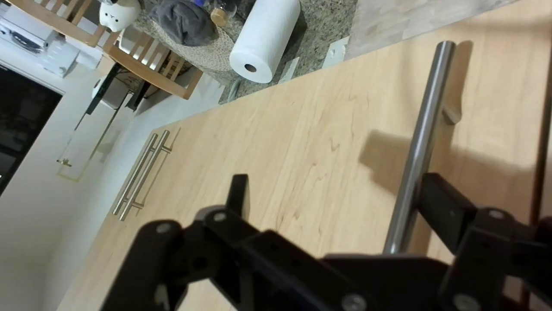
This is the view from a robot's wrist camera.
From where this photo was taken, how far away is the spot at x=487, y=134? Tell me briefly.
Roughly 7.2 inches from the viewpoint.
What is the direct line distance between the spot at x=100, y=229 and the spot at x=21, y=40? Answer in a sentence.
I get 157.2 inches.
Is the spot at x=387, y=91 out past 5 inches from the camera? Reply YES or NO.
YES
